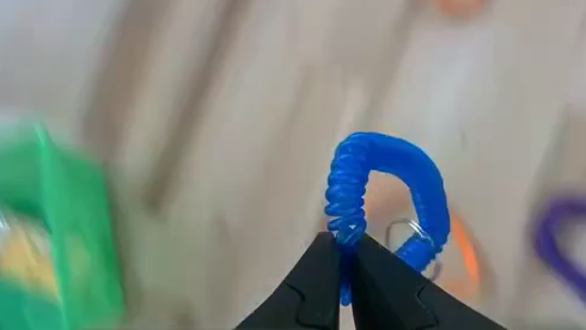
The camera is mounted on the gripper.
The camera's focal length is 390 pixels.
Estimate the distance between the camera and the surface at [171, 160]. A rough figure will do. Approximately 0.23m.
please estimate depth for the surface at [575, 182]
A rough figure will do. Its depth is about 0.18m.
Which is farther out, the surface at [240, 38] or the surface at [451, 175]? The surface at [240, 38] is the farther one.
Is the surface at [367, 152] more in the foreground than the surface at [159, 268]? Yes.
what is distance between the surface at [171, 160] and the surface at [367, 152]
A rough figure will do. The distance is about 0.15m.
